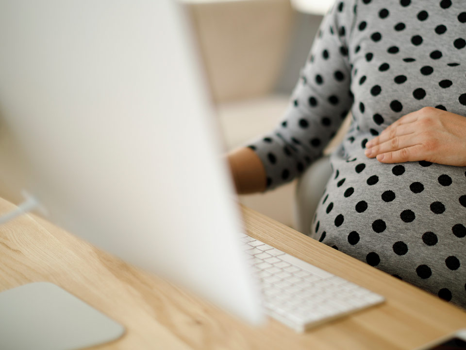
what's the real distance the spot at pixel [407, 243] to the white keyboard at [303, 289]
8.9 inches.

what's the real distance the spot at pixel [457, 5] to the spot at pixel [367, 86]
7.9 inches.

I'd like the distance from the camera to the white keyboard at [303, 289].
25.9 inches.

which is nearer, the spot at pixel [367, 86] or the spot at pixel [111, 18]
The spot at pixel [111, 18].

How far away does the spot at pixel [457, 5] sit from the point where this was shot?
38.9 inches.

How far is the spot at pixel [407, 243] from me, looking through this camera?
32.5 inches.

